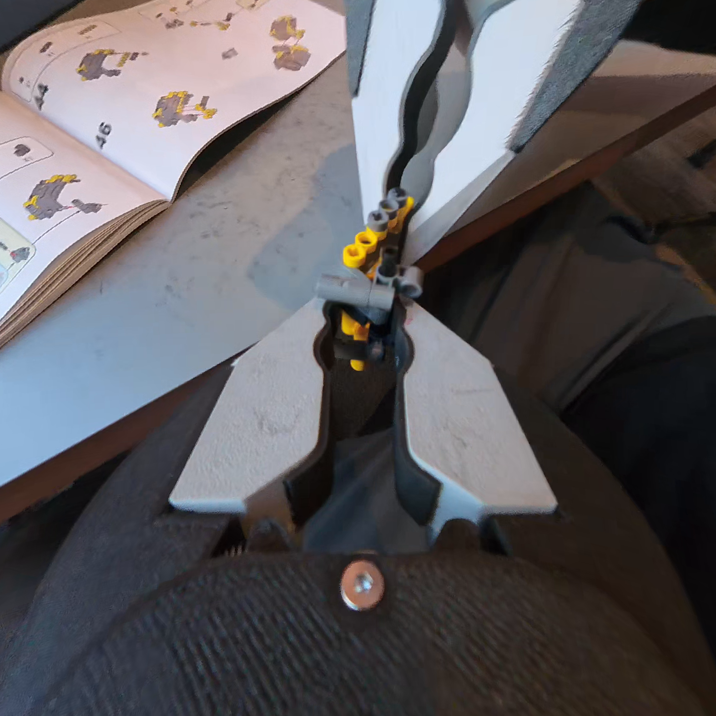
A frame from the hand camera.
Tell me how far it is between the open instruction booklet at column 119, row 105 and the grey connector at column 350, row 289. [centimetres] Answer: 17.7 centimetres
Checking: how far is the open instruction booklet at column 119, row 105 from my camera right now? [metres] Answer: 0.181 metres.
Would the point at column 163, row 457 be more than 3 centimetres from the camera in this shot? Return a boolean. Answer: True
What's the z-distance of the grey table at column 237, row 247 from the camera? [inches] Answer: About 6.8 inches.
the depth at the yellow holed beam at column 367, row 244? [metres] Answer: The yellow holed beam at column 367, row 244 sits about 0.126 metres away.
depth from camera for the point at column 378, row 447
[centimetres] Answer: It's roughly 21.8 centimetres from the lens.
